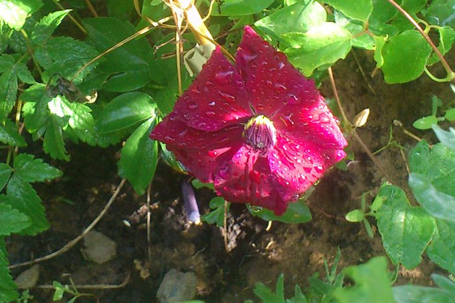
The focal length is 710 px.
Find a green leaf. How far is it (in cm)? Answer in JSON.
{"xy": [402, 227], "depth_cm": 35.3}
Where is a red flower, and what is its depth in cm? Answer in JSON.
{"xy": [253, 128], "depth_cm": 31.8}
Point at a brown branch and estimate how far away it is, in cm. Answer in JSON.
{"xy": [75, 239], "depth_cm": 48.9}
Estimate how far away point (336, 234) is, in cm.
47.1
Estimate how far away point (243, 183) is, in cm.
33.1
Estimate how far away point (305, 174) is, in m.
0.326
